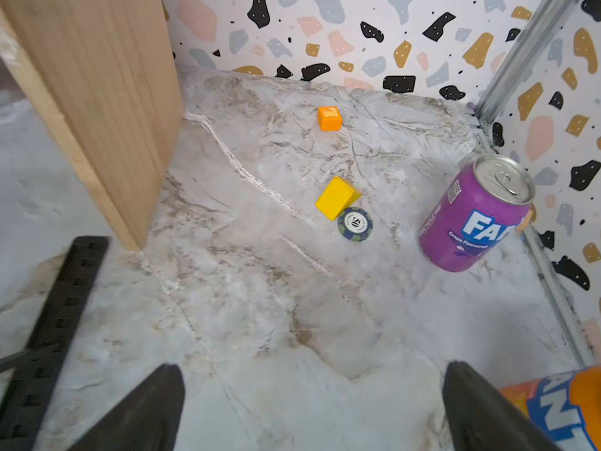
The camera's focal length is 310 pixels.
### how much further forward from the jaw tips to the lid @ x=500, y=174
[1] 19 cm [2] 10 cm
1

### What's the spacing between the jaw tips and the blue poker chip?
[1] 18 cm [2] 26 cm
2

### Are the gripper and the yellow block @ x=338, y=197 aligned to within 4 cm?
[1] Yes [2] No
2

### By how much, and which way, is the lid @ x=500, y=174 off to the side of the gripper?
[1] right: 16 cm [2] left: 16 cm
1

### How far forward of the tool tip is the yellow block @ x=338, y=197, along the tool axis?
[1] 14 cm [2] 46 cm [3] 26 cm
3

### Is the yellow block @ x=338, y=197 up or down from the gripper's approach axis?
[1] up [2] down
2

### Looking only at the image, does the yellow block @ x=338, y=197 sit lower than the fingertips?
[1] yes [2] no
2

